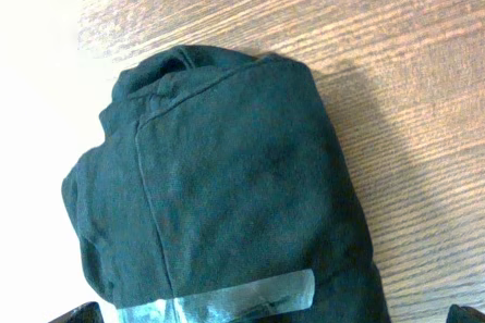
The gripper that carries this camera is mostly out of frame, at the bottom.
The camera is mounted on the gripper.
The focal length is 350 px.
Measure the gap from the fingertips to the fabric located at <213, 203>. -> roughly 2.3 in
